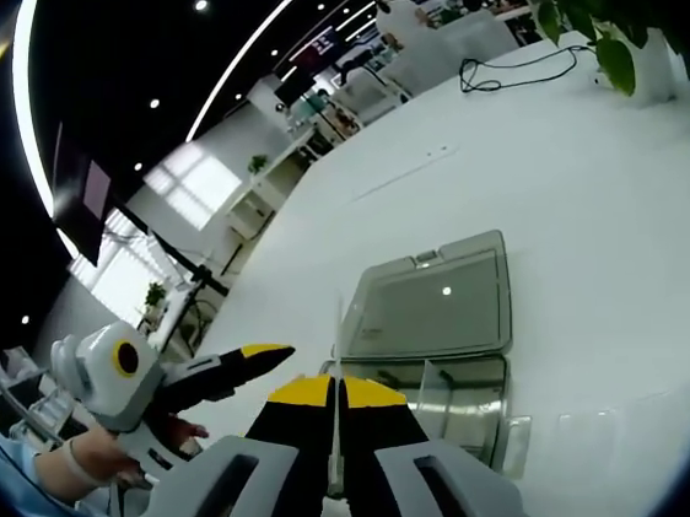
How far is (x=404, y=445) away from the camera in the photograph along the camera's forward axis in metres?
0.061

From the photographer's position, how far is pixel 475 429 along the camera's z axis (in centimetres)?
13.8

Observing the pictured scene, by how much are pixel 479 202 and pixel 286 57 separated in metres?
6.003

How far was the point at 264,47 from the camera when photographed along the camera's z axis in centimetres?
363.5

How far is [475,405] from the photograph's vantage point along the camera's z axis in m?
0.151

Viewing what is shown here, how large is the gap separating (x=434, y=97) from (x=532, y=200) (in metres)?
0.669

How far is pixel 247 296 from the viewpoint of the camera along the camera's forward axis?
63.9 cm

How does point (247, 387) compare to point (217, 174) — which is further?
point (217, 174)

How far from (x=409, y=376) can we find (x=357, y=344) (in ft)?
0.205

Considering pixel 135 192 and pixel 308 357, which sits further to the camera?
pixel 135 192

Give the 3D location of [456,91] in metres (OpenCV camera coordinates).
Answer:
(0.338, -0.502, 0.613)

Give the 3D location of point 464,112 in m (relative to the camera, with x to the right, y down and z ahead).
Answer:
(0.274, -0.332, 0.478)

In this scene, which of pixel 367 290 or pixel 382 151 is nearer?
pixel 367 290

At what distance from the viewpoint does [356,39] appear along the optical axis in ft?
13.127

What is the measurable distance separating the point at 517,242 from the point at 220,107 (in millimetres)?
6162

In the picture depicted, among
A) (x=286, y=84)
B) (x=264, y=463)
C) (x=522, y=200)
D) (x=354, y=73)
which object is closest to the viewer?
(x=264, y=463)

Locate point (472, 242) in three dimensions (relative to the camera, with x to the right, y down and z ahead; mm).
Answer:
(118, -15, 220)

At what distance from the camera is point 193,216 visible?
432.6 cm

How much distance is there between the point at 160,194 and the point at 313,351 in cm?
519.5

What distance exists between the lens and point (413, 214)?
0.370 metres

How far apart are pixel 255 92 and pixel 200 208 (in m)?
2.908

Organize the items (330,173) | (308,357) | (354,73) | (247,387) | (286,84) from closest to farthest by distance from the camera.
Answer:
1. (308,357)
2. (247,387)
3. (330,173)
4. (354,73)
5. (286,84)

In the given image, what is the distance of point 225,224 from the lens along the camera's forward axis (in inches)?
185.80
